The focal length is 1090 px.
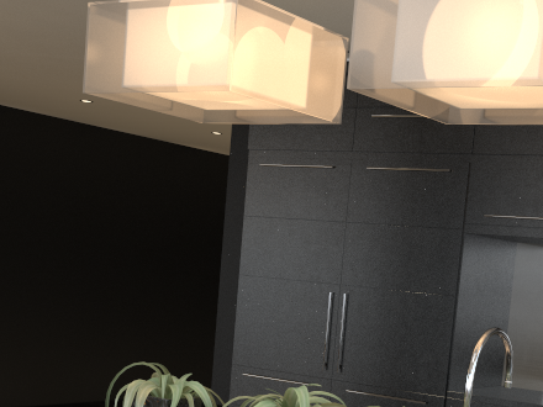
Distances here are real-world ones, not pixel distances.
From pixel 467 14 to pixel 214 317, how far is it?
31.6 feet

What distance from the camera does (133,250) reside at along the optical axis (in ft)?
35.9

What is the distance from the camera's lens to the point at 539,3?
8.12 ft

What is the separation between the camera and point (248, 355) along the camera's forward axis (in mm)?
6324

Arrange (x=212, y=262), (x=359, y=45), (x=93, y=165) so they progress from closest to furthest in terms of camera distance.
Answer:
(x=359, y=45), (x=93, y=165), (x=212, y=262)

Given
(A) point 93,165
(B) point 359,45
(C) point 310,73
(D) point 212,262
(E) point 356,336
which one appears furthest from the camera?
(D) point 212,262

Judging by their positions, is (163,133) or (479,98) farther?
(163,133)

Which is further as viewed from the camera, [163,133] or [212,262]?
[212,262]

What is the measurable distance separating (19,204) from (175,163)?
2103 millimetres

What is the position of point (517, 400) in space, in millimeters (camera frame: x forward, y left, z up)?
(5385, -1244, -981)

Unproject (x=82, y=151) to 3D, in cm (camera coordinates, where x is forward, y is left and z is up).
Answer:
(1036, 174, 46)

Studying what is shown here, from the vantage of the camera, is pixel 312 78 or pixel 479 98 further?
pixel 312 78

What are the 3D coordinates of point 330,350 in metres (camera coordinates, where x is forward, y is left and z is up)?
(6.00, -0.32, -0.81)

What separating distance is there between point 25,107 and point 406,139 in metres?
4.77

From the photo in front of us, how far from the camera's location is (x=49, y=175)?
396 inches

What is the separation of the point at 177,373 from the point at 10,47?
5.45 metres

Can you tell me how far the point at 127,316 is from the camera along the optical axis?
10.9 metres

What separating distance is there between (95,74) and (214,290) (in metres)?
8.82

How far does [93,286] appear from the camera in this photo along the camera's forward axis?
10498 millimetres

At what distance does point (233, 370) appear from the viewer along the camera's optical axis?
251 inches

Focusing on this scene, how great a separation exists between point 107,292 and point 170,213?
1.18 metres

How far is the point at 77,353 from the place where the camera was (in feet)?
33.9

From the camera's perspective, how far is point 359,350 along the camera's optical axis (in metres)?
5.89
